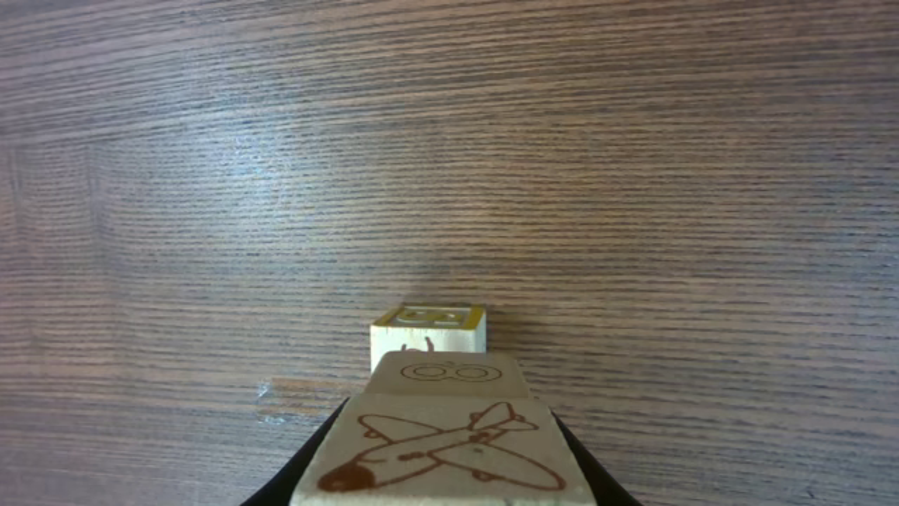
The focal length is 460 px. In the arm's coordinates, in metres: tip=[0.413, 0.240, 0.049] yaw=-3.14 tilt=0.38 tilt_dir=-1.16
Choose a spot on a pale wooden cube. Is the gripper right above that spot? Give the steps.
Pale wooden cube: pixel (423, 328)
Where the gripper would land: (473, 341)
Offset right in the picture ≈ -0.011 m
Offset up in the picture ≈ 0.011 m
Picture right, in the arm's axes = (cos(yaw), sin(yaw)) = (cos(-3.14), sin(-3.14)) = (-1.000, -0.002)
Picture up, in the arm's axes = (-sin(yaw), cos(yaw)) = (0.002, -1.000)
Move = offset right * picture right + offset up * picture up = -0.011 * (-1.000, -0.002) + 0.011 * (0.002, -1.000) = (0.011, -0.011) m
New position = tip + move = (0.413, 0.240) + (0.011, -0.011) = (0.424, 0.229) m
Length of the move = sqrt(0.011^2 + (-0.011)^2) = 0.016 m
Lined up (within 0.02 m)? 0.016 < 0.02, so yes
